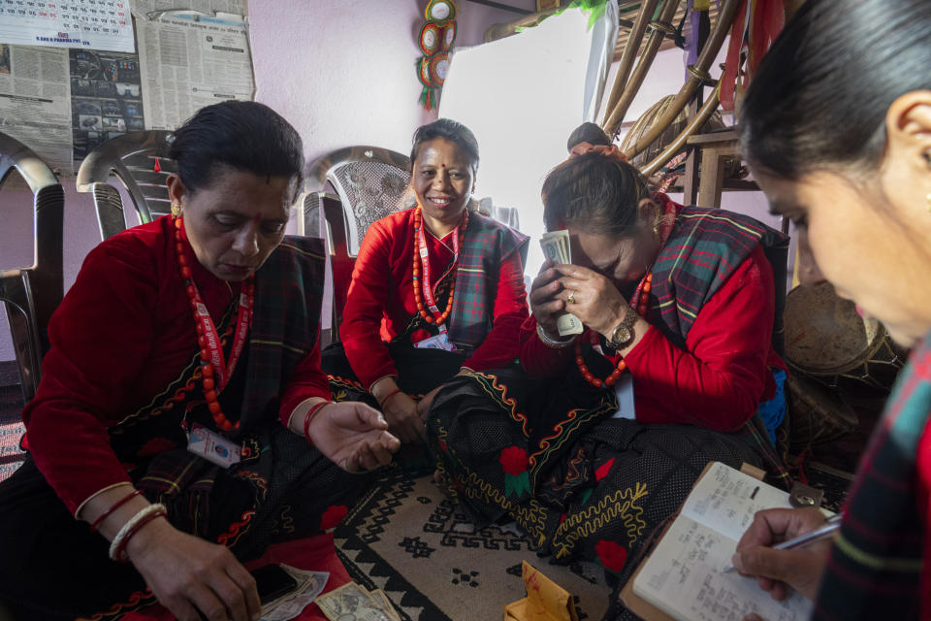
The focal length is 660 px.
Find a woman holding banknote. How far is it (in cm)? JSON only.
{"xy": [620, 367], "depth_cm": 130.3}
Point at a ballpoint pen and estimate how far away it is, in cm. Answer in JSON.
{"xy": [805, 538], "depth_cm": 71.8}
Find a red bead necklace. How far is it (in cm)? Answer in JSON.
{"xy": [210, 333], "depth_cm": 115.4}
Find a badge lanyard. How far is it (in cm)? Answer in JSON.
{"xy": [427, 271], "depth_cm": 175.1}
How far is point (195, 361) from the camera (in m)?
1.154
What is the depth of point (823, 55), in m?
0.581
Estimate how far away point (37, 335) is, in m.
1.324
